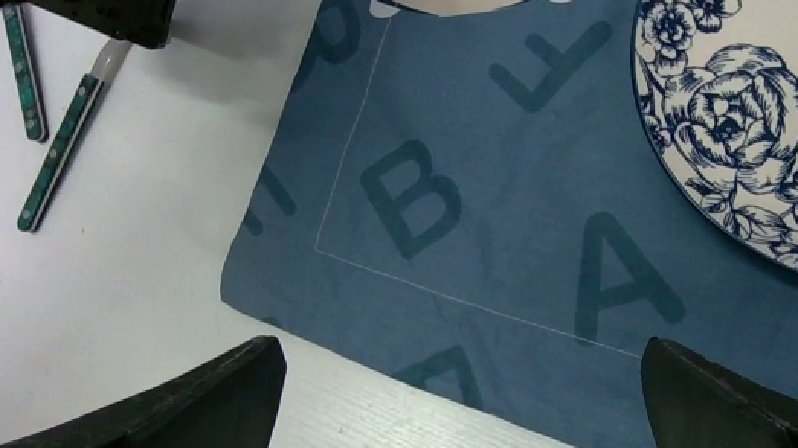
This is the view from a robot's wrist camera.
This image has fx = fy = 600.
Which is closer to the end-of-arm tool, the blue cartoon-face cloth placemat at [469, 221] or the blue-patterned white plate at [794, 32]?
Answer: The blue cartoon-face cloth placemat.
